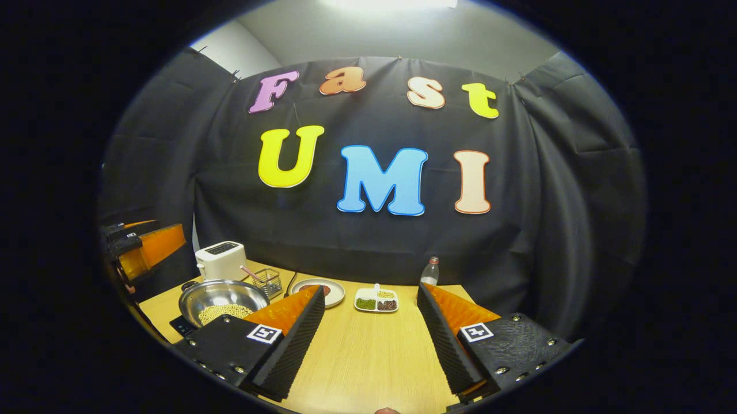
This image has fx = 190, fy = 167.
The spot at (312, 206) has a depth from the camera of 75 centimetres.
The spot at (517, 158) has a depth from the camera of 62 centimetres.
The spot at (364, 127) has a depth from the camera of 71 centimetres.
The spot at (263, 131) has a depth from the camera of 72 centimetres.
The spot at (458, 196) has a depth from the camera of 69 centimetres.
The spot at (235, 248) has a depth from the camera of 57 centimetres.
